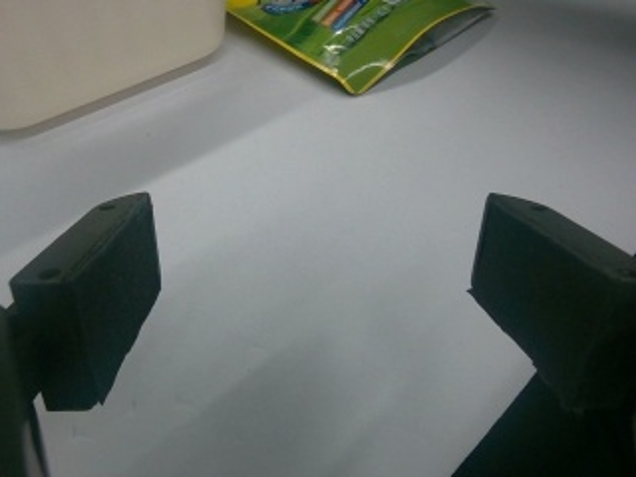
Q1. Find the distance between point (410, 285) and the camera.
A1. 0.151 m

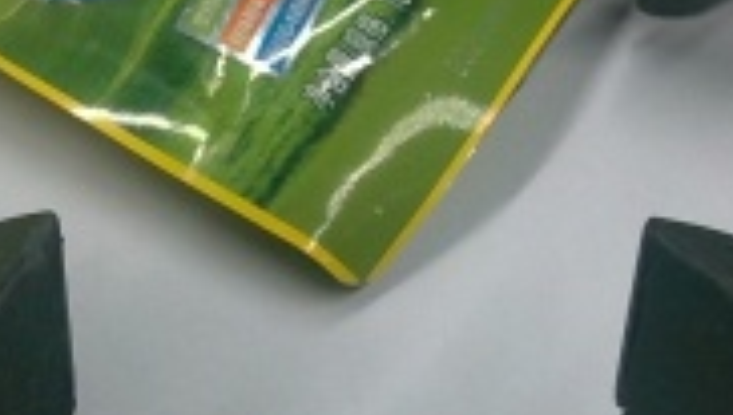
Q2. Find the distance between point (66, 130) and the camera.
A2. 0.151 m

